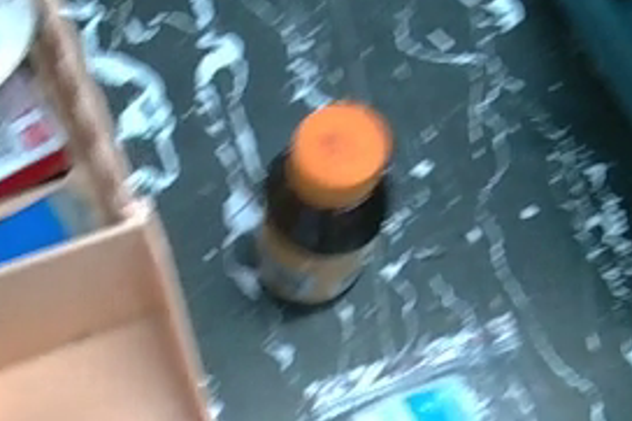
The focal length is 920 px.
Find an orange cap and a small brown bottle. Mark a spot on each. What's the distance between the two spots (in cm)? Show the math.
Orange cap: at (342, 140), depth ≈ 28.3 cm
Small brown bottle: at (326, 184), depth ≈ 28.0 cm
Offset across the image ≈ 1.5 cm
Depth offset = 28.3 − 28.0 = 0.3 cm
Straight-line distance = √(offset across the image² + depth offset²) = √(1.5² + 0.3²) = 1.5 cm
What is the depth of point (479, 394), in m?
0.362
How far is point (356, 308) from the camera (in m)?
0.372
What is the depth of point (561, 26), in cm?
41.4
